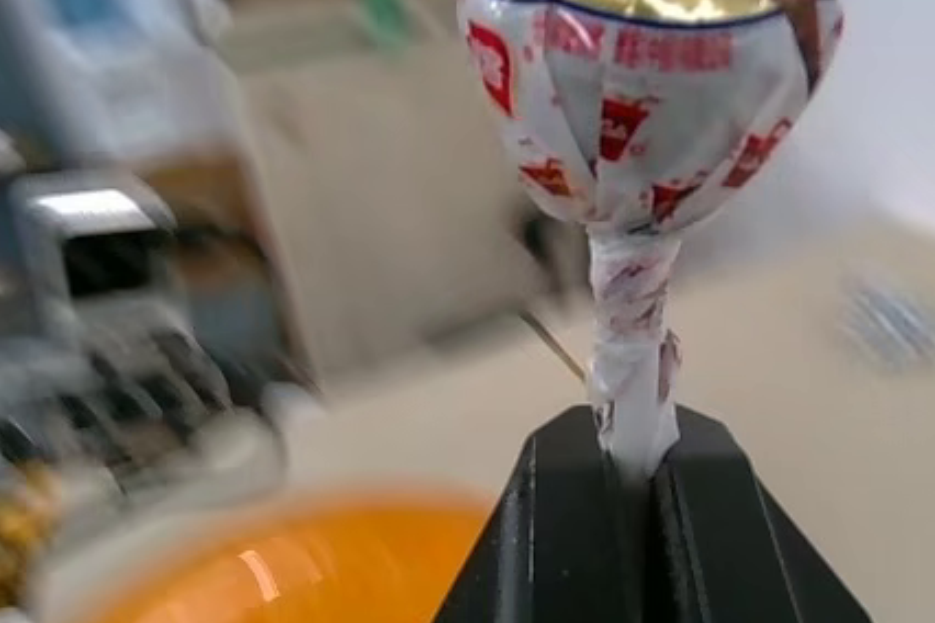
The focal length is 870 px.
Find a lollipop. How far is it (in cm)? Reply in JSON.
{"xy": [646, 20], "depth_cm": 6.7}
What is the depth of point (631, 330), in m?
0.079
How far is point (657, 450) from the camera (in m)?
0.080
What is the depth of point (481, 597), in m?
0.066
